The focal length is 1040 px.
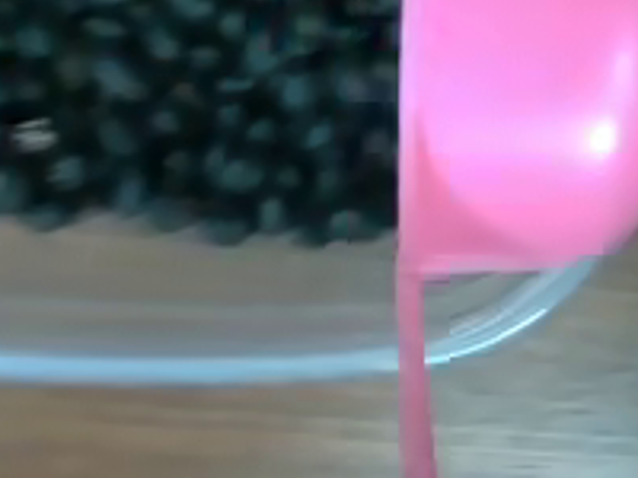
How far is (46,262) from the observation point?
9.51 inches

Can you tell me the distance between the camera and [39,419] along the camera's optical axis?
0.257 m

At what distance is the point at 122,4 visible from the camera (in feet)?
0.603

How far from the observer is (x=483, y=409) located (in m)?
0.276

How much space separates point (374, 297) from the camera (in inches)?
10.09

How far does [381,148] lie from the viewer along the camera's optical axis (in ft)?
0.651

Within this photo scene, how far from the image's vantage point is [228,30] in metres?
0.188

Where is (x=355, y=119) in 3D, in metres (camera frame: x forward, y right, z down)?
(0.197, 0.008, -0.023)

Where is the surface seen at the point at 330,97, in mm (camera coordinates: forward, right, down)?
(196, 3, -27)

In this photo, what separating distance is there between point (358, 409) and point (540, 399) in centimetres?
5.1

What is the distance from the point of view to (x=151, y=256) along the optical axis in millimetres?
244

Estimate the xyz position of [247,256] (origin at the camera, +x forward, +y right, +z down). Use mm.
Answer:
(247, -16, 4)

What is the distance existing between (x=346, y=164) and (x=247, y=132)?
20mm

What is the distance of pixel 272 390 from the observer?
0.264 metres
